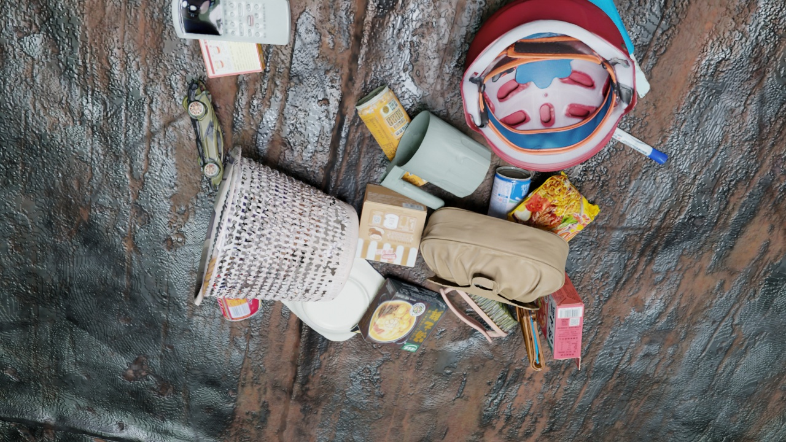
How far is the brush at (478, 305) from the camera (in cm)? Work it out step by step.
Opposite edges: (443, 287), (505, 336)
Real size across the view ≈ 13.1 cm
Apparent size = √((505 − 443)² + (336 − 287)²) = 79 px
Focal length ≈ 560 px
Depth = focal length × real size ÷ apparent size = 560 × 13.1 ÷ 79 = 92.9 cm
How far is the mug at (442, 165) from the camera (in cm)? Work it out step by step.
Opposite edges: (399, 140), (482, 182)
Real size across the view ≈ 12.6 cm
Apparent size = √((482 − 399)² + (182 − 140)²) = 93 px
Depth = focal length × real size ÷ apparent size = 560 × 12.6 ÷ 93 = 75.9 cm
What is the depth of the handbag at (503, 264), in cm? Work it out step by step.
Opposite edges: (420, 240), (565, 276)
Real size across the view ≈ 21.4 cm
Apparent size = √((565 − 420)² + (276 − 240)²) = 149 px
Depth = focal length × real size ÷ apparent size = 560 × 21.4 ÷ 149 = 80.4 cm
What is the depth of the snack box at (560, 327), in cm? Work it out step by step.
Opposite edges: (566, 273), (561, 359)
Real size across the view ≈ 13.9 cm
Apparent size = √((566 − 561)² + (359 − 273)²) = 86 px
Depth = focal length × real size ÷ apparent size = 560 × 13.9 ÷ 86 = 90.5 cm
